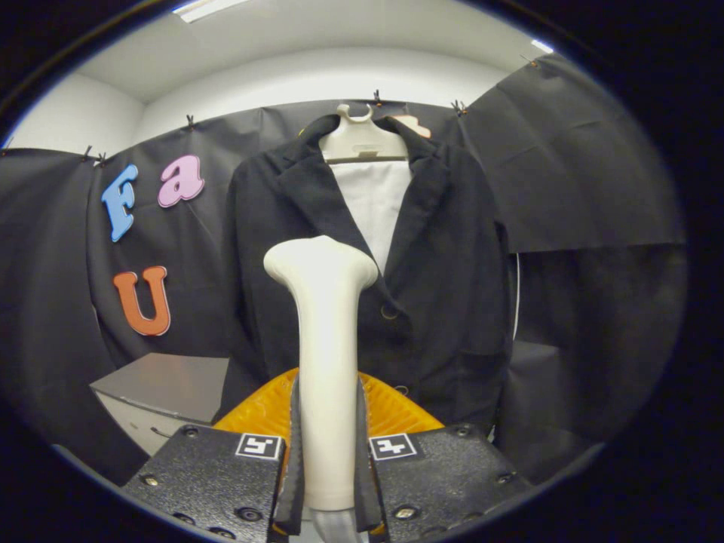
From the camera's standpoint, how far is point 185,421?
0.25 m

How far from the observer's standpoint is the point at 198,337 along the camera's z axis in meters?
0.70

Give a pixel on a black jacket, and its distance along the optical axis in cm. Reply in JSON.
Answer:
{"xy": [439, 272], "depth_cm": 31.4}

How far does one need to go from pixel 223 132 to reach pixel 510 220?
1.11 m

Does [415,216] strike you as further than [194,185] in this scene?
No

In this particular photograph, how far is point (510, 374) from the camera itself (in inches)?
29.65

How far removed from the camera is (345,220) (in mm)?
284

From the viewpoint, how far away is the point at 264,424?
0.245 feet

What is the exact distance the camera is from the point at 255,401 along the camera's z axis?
0.09 m

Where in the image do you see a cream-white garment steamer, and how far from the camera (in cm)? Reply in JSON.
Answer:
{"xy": [326, 339], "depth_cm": 12.2}

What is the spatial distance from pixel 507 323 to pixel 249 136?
38.46 inches

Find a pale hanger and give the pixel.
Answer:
(363,139)

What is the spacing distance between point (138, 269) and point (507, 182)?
55.43 inches

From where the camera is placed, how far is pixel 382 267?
306mm

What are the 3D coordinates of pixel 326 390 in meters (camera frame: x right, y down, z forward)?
(-0.016, 0.066, 0.104)

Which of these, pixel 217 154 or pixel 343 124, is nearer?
pixel 343 124

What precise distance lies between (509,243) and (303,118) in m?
0.91

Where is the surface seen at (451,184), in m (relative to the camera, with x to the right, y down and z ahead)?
(0.137, -0.148, 0.324)

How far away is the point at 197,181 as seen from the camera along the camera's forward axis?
655 mm
